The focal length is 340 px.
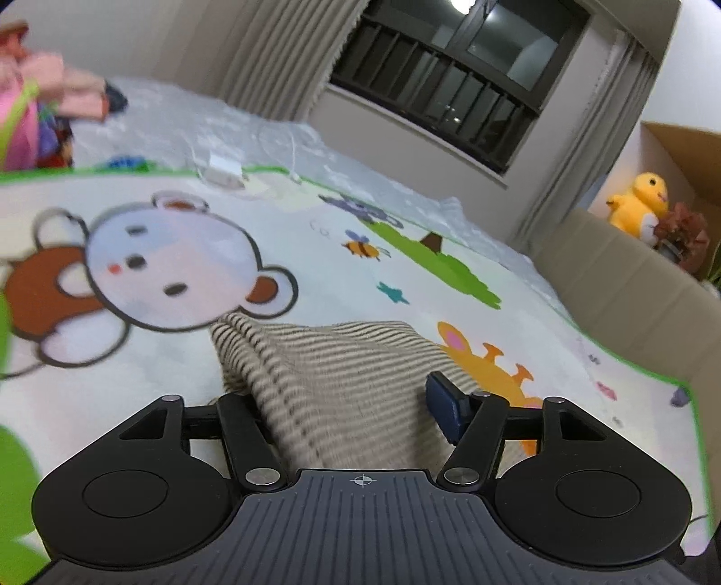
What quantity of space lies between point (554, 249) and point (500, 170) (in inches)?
38.44

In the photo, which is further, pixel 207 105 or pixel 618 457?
pixel 207 105

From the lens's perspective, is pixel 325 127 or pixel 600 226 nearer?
pixel 600 226

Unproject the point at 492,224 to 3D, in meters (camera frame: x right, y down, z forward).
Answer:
(0.833, -0.464, 2.005)

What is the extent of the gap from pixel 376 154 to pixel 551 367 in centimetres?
177.7

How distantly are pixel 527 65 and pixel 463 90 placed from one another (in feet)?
1.665

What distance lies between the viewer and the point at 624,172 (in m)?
1.029

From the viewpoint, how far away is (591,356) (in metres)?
0.583

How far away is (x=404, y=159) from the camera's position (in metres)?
1.913

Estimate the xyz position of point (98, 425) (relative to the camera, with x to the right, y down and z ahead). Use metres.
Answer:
(-0.129, 0.063, 0.118)

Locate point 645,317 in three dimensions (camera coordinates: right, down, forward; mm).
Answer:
(717, 52, 626)

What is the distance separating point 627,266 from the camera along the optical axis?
0.760 metres

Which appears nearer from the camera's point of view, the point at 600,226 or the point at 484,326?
the point at 484,326

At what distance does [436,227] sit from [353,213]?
0.319 metres

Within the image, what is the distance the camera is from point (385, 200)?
0.781m

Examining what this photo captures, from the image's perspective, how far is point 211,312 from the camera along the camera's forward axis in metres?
0.223

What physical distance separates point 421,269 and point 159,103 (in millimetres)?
836

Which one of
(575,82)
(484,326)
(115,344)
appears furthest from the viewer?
(575,82)

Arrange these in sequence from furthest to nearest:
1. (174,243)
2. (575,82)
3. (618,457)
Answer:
1. (575,82)
2. (174,243)
3. (618,457)

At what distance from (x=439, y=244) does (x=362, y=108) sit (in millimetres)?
1546

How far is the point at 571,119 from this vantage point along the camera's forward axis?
1.614m

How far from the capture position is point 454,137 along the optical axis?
1.888 meters

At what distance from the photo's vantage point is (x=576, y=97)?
154.7 cm
